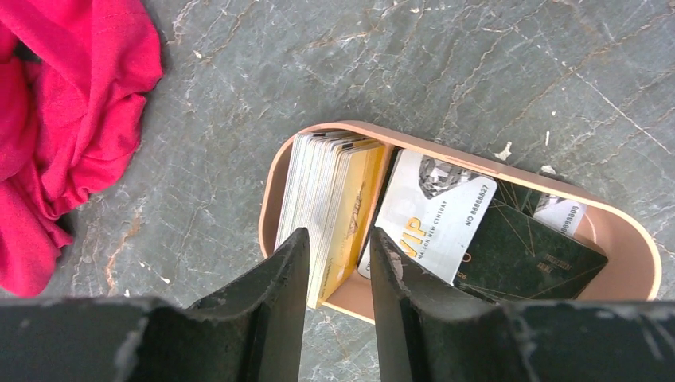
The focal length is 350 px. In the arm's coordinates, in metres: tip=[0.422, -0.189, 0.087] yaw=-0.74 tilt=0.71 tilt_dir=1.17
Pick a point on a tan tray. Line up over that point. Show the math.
Tan tray: pixel (610, 231)
Spot straight below the gripper: (357, 213)
Offset right in the image ≈ 0.128 m
Offset up in the image ≈ -0.008 m
Image right, in the arm's axes = (cos(yaw), sin(yaw)) = (cos(-0.74), sin(-0.74)) = (0.738, -0.674)
Image up, in the arm's axes = (-sin(yaw), cos(yaw)) = (0.674, 0.738)
Move = offset right × image right + offset up × image up = 0.128 × (0.738, -0.674) + (-0.008) × (0.674, 0.738) = (0.089, -0.092) m
Target = tip + move = (0.422, -0.189) + (0.089, -0.092) = (0.511, -0.281) m
Distance to move = √(0.089² + (-0.092)²) = 0.128 m
Already lined up (within 0.02 m)? 0.128 ≥ 0.02, so no
